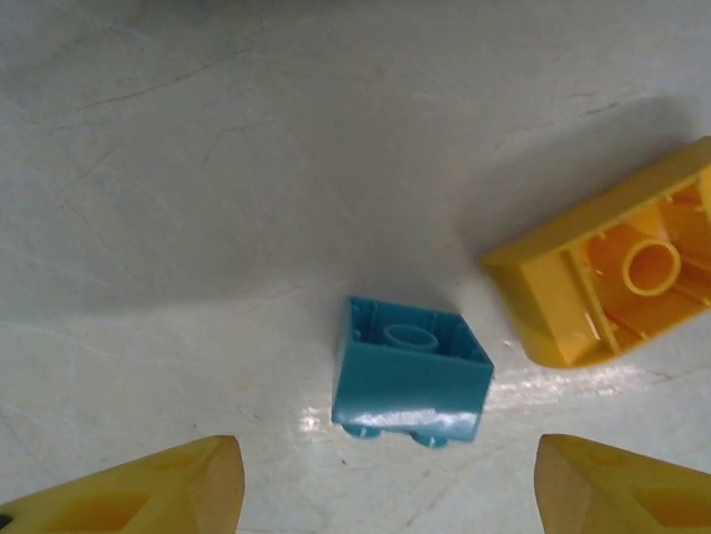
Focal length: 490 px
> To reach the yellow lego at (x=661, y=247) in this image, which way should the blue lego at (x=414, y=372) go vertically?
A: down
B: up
B
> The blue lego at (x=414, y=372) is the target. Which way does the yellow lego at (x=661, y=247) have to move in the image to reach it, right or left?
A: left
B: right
A
